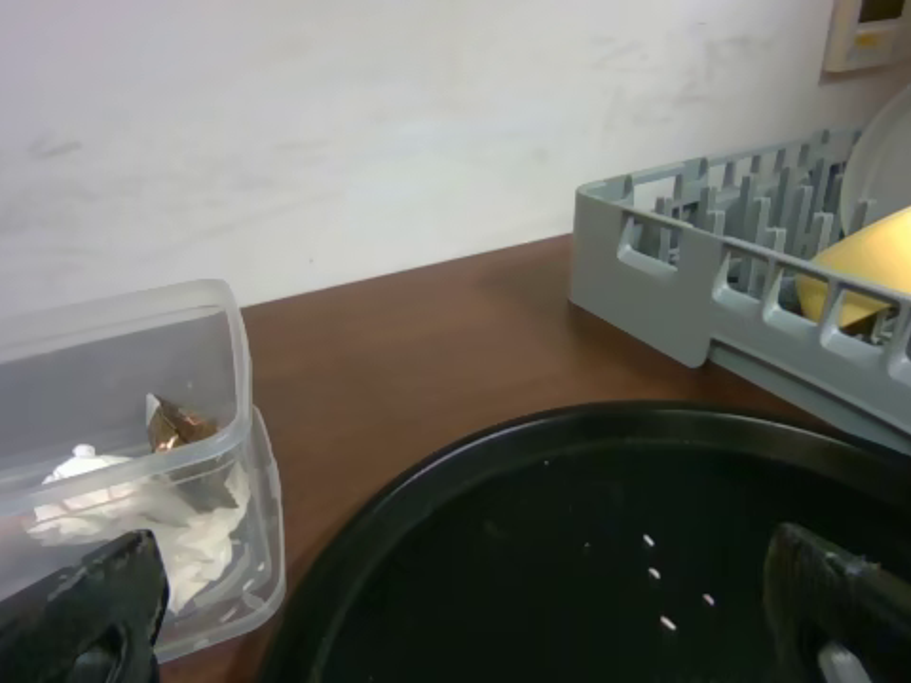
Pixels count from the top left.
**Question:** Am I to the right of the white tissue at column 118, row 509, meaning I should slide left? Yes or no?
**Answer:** Yes.

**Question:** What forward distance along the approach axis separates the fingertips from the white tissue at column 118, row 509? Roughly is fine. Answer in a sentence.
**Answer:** Along the tool axis, the white tissue at column 118, row 509 sits beyond the tool tip by 11 cm.

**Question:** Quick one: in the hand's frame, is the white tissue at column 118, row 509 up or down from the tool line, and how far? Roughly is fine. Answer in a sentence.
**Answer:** For the arm to point straight at the white tissue at column 118, row 509, its up/down shift in the gripper's own frame is 9 cm down.

